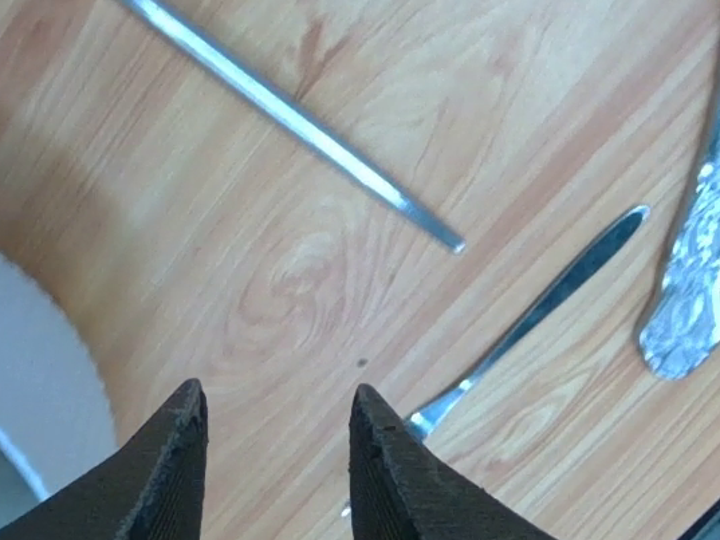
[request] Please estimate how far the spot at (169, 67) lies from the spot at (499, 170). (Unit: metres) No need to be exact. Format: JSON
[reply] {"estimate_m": 0.10}
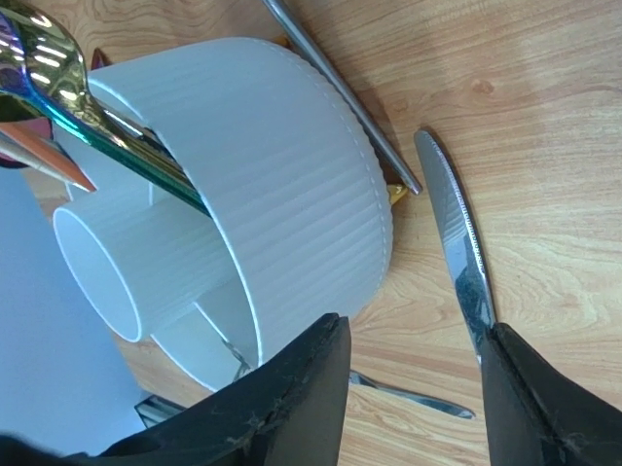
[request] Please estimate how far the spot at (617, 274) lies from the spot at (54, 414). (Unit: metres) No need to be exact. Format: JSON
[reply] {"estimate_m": 0.80}
